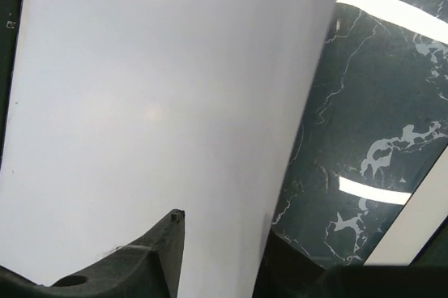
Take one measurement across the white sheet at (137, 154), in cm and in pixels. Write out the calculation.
Physical span ≈ 21.5 cm
Opposite edges: (4, 135), (283, 175)
Span in pixels = √((283 - 4)² + (175 - 135)²) = 282 px
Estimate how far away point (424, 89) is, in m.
0.203
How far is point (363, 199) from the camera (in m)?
0.234
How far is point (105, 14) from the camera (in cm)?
22.5
